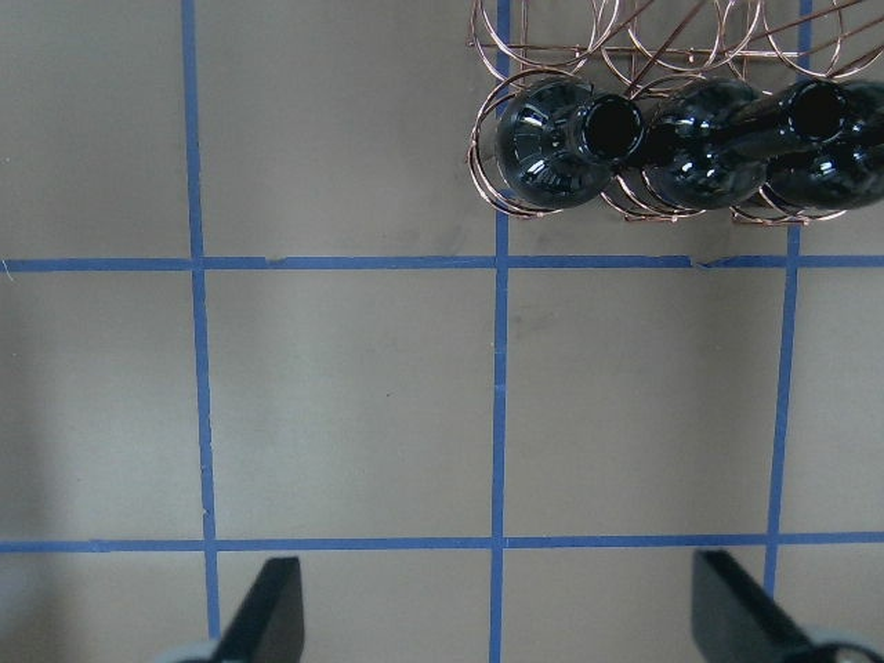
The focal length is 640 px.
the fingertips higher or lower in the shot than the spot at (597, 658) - Higher.
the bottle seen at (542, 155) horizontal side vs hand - Right.
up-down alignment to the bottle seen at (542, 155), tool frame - Up: 13.0 cm.
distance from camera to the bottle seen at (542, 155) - 33.7 cm.
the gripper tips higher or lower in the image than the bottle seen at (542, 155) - Lower.
